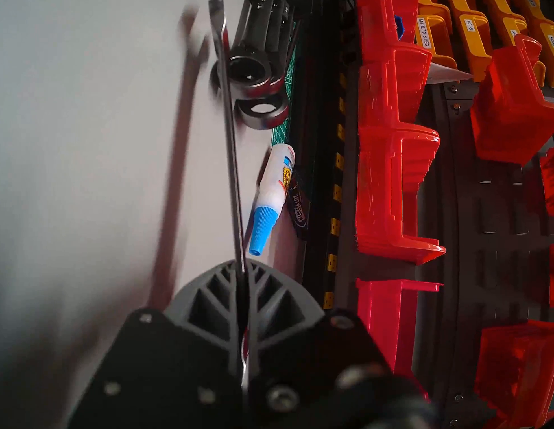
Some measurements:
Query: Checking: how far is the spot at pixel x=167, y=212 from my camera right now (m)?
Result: In this image, the depth of the spot at pixel x=167, y=212 is roughly 0.119 m.
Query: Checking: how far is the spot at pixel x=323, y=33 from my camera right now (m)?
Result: In this image, the depth of the spot at pixel x=323, y=33 is roughly 0.548 m.
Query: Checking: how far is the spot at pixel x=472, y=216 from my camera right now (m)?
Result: In this image, the depth of the spot at pixel x=472, y=216 is roughly 0.381 m.
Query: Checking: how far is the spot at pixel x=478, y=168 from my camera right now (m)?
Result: In this image, the depth of the spot at pixel x=478, y=168 is roughly 0.392 m.
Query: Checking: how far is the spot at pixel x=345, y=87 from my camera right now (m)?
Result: In this image, the depth of the spot at pixel x=345, y=87 is roughly 0.597 m.
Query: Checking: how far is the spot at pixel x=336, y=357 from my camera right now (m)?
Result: In this image, the depth of the spot at pixel x=336, y=357 is roughly 0.068 m.
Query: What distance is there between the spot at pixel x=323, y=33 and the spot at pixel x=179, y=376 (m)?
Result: Between the spot at pixel x=323, y=33 and the spot at pixel x=179, y=376, the distance is 0.659 m.
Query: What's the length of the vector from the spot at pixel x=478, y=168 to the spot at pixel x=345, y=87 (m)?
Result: The vector from the spot at pixel x=478, y=168 to the spot at pixel x=345, y=87 has a length of 0.331 m.
